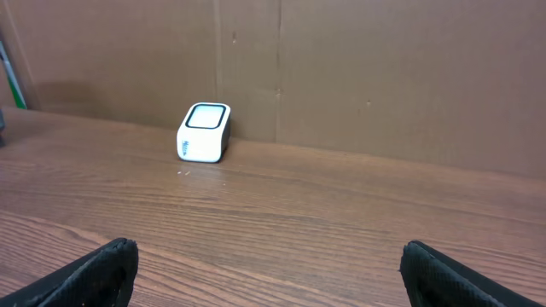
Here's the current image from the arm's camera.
I'd like the distance from the camera to the spot at pixel (156,226). No need to be exact.
I'd estimate 378 millimetres.
I'd like the distance from the camera to the spot at pixel (105,32). No need to be exact.
I'd estimate 680 millimetres.
I'd like the distance from the camera to the spot at pixel (187,288). No need to be exact.
I'd estimate 292 millimetres.
